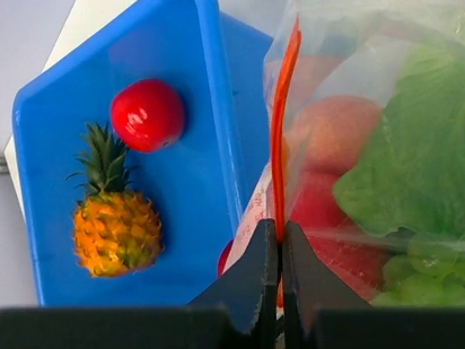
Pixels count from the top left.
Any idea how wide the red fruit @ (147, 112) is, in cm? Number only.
8.0

